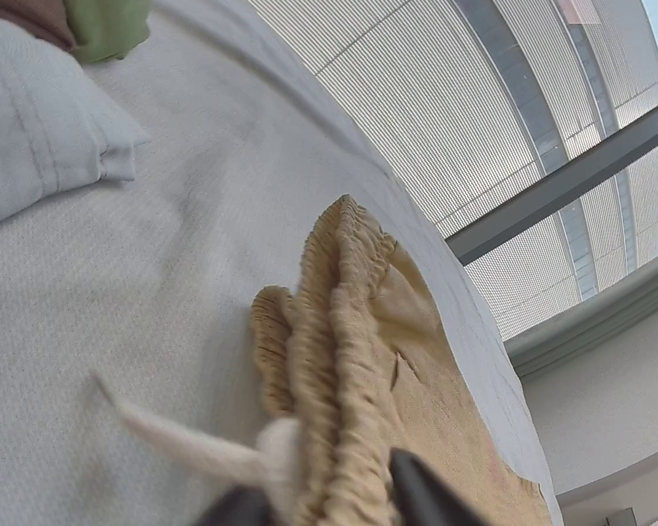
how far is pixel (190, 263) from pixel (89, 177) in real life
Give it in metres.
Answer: Approximately 0.052 metres.
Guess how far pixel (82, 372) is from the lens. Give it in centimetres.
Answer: Pixel (82, 372) sits about 6.6 centimetres away.
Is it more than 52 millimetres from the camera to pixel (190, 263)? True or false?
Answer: true
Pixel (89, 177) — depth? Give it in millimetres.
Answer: 91 millimetres.
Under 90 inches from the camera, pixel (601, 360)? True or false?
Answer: true
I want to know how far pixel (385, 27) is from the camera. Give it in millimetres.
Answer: Looks like 899 millimetres.
